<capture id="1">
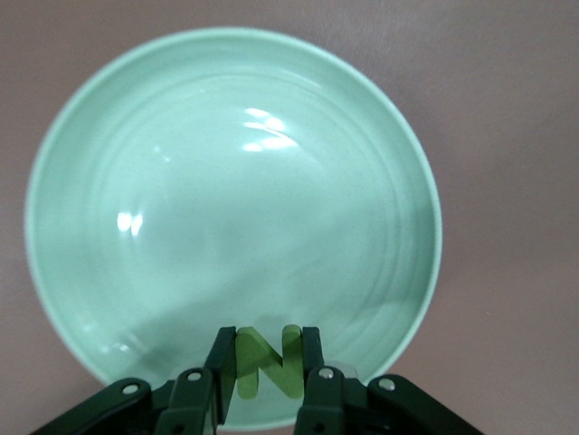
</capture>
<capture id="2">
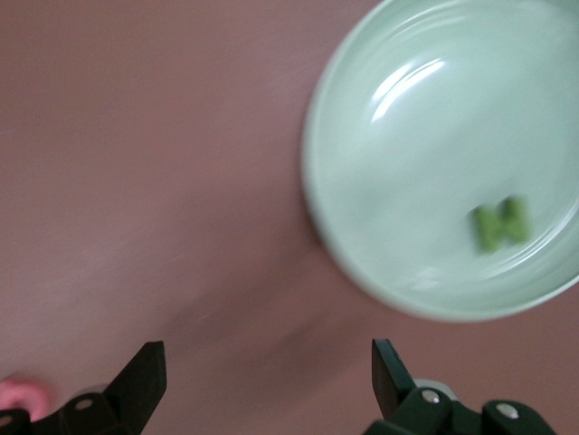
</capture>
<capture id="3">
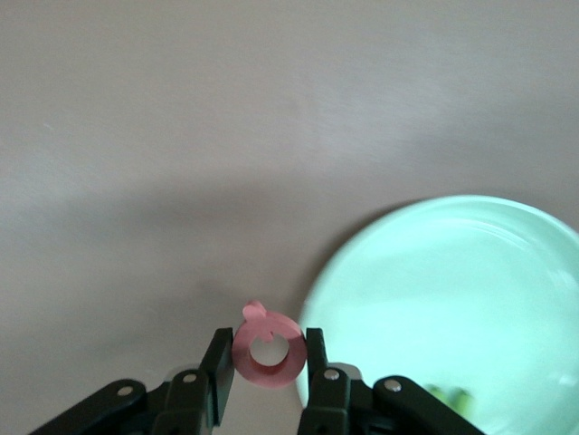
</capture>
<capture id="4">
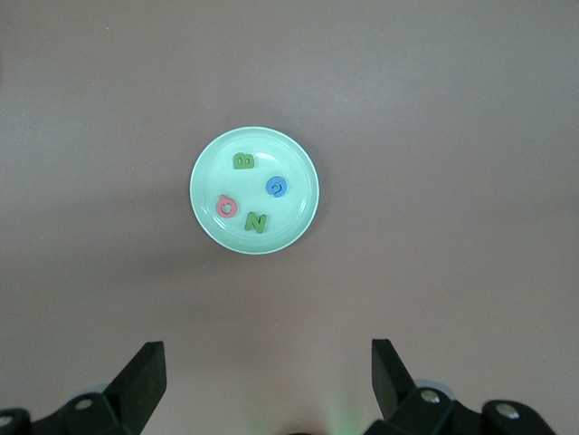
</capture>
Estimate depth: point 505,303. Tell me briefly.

Around 24.3 in.

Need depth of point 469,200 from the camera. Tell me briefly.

Estimated at 22.6 in.

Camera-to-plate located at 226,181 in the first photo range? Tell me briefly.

Maybe 7.2 in.

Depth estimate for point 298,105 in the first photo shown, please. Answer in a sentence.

I'd estimate 6.8 in.

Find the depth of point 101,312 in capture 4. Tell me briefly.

Depth: 23.8 in.

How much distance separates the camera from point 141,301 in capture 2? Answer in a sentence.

It's roughly 9.3 in from the lens.

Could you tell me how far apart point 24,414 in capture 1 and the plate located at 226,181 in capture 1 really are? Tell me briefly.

7.5 in

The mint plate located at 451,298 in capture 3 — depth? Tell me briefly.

Approximately 9.1 in.

